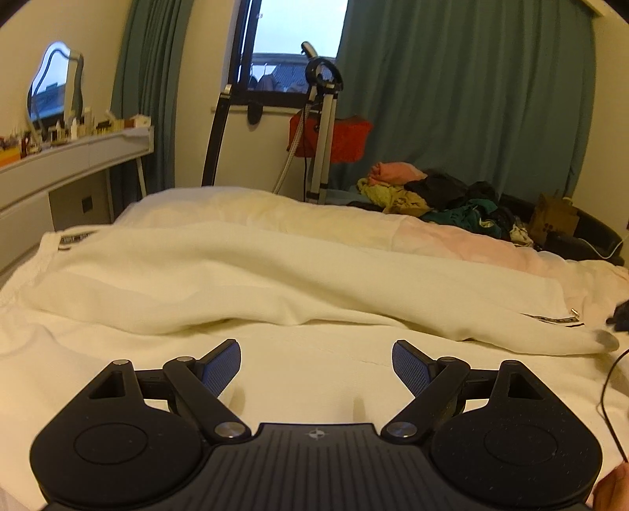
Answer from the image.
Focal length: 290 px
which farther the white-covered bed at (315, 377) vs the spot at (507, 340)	the spot at (507, 340)
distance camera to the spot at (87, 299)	26.0 cm
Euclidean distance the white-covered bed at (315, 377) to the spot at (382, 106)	160.4 cm
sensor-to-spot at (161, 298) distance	29.7 cm
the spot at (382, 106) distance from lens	143.3 cm
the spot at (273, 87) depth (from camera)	155.8 cm
